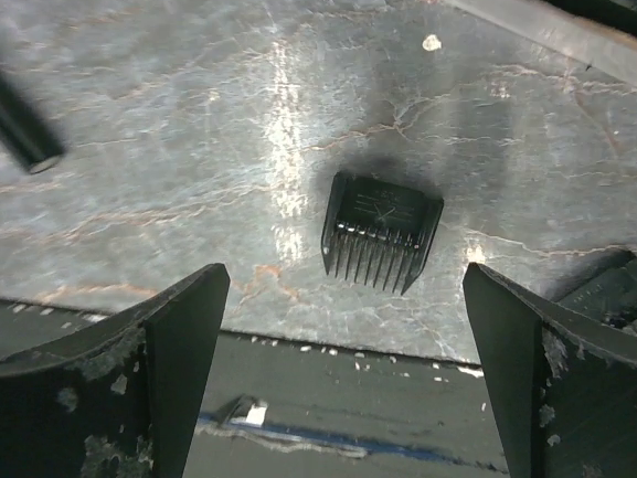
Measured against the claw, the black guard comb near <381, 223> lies right.
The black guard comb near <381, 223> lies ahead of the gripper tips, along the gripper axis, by 0.040 metres.
